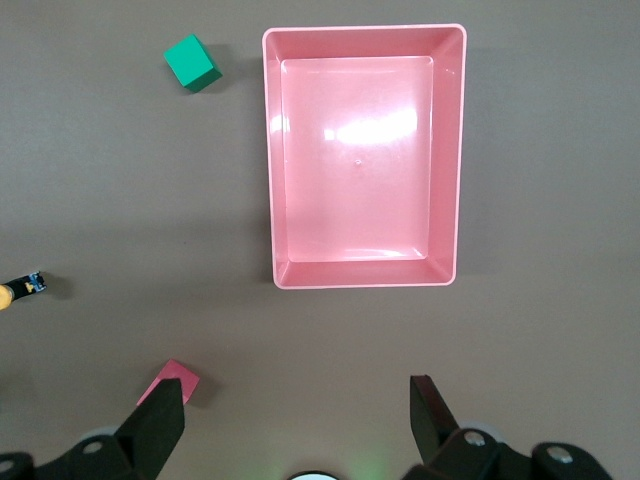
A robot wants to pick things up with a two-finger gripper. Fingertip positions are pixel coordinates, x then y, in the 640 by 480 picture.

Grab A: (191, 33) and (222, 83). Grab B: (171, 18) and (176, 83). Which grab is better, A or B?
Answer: A

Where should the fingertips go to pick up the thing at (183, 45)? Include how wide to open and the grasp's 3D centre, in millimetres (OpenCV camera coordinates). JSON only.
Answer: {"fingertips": [[175, 79], [217, 51]], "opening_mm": 71, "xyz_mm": [-174, -243, 530]}

